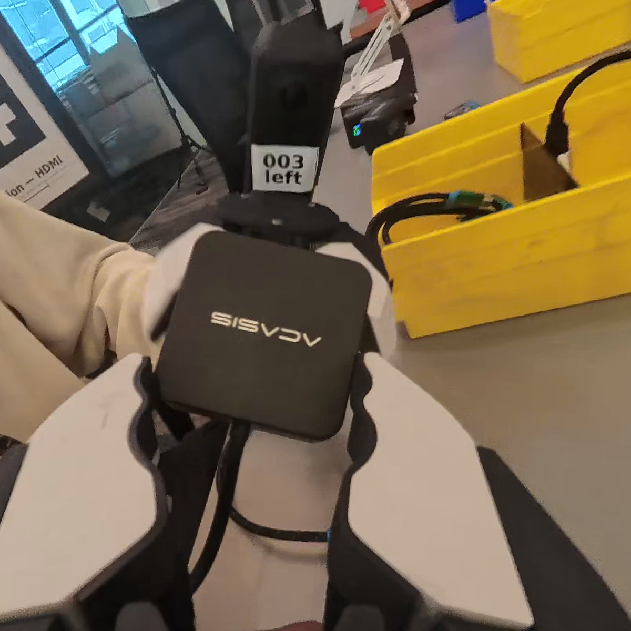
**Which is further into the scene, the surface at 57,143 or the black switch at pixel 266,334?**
The surface at 57,143.

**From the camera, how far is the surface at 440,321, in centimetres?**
38.2 centimetres.

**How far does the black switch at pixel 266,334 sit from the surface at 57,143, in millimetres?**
670 millimetres.

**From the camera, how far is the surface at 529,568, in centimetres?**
6.5 centimetres.

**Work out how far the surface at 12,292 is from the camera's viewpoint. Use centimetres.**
40.0 centimetres.

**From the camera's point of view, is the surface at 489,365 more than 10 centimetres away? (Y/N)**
Y.

